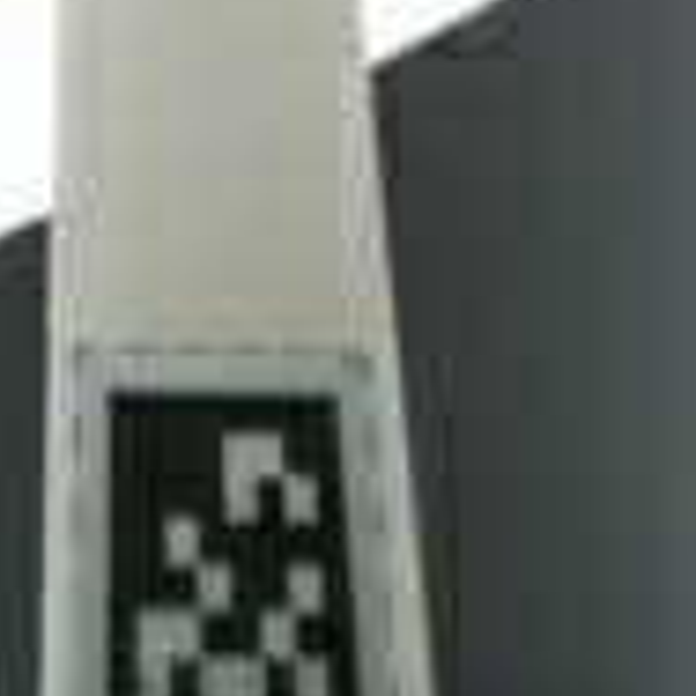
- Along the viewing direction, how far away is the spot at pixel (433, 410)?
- 29.0 cm.
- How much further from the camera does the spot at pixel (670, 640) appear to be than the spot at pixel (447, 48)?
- 10.7 cm.
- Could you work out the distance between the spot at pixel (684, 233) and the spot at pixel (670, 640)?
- 9.5 cm.
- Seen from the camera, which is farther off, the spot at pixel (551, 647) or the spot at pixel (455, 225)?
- The spot at pixel (551, 647).
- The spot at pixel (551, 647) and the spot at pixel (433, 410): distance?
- 7.5 cm.
